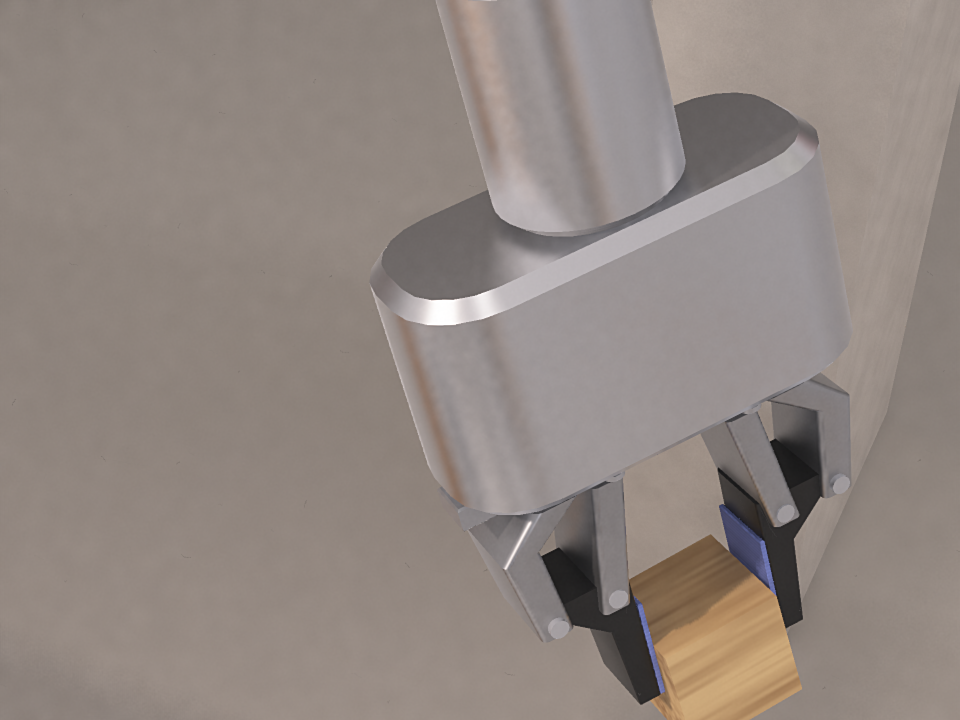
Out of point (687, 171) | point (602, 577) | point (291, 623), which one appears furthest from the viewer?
point (291, 623)

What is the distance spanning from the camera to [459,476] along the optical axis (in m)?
0.440

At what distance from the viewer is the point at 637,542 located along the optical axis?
177.6 centimetres

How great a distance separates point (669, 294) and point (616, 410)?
1.04 inches

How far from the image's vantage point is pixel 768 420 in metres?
1.636

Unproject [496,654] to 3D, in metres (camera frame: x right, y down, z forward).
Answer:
(0.014, 0.243, 1.756)

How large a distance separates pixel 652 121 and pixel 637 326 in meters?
0.042

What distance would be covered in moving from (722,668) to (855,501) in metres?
1.452

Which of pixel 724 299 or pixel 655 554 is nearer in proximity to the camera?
pixel 724 299

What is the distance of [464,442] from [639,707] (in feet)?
4.334

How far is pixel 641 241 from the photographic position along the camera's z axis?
1.382ft

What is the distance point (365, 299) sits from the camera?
2102 millimetres

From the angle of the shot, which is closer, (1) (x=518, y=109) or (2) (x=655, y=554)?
(1) (x=518, y=109)

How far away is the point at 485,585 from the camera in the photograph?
5.954ft

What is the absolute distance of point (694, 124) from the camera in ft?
1.479

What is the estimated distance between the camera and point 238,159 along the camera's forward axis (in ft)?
7.461

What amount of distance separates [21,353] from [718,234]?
166.4 centimetres

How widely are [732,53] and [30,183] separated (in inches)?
39.65

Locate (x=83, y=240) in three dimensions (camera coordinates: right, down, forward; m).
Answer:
(-0.403, -0.121, 2.157)

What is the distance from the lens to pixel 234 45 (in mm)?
2445

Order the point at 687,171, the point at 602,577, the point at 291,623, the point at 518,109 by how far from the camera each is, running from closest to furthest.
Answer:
the point at 518,109 < the point at 687,171 < the point at 602,577 < the point at 291,623

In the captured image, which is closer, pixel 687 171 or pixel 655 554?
pixel 687 171

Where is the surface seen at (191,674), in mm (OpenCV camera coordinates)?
(-235, 256, 1727)
